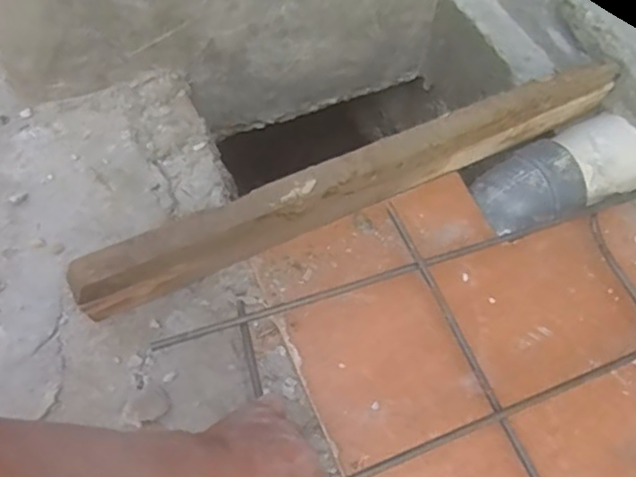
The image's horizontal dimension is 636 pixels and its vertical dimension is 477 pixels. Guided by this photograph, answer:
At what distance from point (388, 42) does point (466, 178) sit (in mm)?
298

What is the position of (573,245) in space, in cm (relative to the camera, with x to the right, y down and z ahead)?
(26.4, 0.7, 63.9)

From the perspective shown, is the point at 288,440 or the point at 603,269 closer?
the point at 288,440

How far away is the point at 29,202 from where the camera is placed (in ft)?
2.154

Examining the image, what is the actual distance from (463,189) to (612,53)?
22.5 cm

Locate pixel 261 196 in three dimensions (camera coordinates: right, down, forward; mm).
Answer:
(-51, -37, 557)

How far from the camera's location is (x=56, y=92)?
71.5cm

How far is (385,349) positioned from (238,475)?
21.2 cm

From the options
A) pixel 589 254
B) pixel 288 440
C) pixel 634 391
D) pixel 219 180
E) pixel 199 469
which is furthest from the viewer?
pixel 219 180

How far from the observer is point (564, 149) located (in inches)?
25.93

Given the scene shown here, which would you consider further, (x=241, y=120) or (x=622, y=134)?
(x=241, y=120)

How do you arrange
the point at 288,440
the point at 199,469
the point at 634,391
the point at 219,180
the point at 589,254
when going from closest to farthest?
1. the point at 199,469
2. the point at 288,440
3. the point at 634,391
4. the point at 589,254
5. the point at 219,180

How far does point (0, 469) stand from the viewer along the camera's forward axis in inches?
12.43

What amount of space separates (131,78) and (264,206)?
0.984ft

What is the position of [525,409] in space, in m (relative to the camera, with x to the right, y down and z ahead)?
(0.188, 0.155, 0.562)

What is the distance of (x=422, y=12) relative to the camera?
86.3 cm

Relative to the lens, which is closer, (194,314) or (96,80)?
(194,314)

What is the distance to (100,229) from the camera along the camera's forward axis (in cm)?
65.3

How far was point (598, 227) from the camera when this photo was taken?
64.4 cm

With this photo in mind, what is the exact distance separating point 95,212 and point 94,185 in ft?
0.114

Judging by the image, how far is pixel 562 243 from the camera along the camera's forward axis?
0.640 m

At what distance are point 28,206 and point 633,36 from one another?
2.216 feet

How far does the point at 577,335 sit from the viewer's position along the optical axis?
59.7cm
